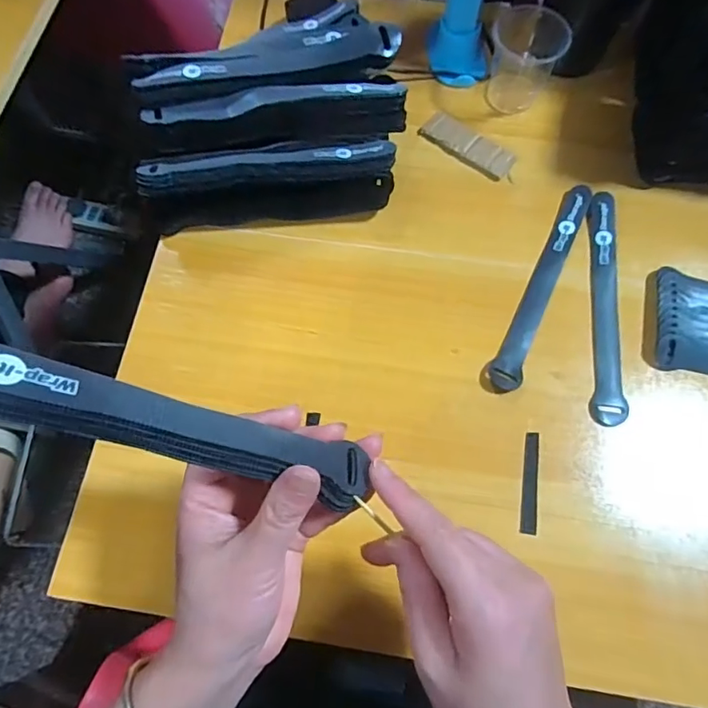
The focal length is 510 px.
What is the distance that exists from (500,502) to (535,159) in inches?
12.55

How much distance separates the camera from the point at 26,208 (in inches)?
37.76

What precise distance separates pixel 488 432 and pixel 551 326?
4.11 inches

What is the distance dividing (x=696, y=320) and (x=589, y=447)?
0.140 metres

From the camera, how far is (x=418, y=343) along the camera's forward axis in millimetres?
413

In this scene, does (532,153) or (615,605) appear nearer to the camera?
(615,605)

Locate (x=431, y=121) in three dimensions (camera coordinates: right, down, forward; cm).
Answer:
(7.5, -22.7, 49.9)

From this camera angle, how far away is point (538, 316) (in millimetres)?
417

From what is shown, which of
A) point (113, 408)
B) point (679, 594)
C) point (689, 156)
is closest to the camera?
point (113, 408)

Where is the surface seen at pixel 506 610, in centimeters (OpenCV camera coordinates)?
(6.3, 10.6, 21.1)

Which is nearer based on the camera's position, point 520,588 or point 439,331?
point 520,588

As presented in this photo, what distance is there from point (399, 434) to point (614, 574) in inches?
6.95

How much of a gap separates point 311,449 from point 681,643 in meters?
0.297

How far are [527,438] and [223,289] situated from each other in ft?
0.876

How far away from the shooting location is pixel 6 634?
32.14 inches

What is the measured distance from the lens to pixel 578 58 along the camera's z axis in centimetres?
52.6

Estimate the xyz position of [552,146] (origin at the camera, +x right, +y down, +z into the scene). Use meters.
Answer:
(0.192, -0.201, 0.494)

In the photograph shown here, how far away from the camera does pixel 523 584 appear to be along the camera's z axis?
222 mm

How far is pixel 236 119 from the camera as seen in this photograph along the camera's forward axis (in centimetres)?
39.5

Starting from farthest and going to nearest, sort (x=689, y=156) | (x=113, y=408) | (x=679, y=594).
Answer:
(x=689, y=156)
(x=679, y=594)
(x=113, y=408)

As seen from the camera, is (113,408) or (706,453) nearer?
(113,408)

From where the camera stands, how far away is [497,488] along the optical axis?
1.220 feet

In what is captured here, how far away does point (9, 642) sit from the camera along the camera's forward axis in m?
0.813
